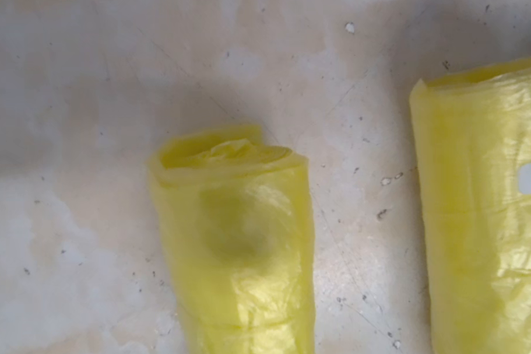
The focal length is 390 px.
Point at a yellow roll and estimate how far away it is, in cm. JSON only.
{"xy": [228, 186], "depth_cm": 12.2}
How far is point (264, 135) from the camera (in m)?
0.165
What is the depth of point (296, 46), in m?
0.158
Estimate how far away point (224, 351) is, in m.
0.135
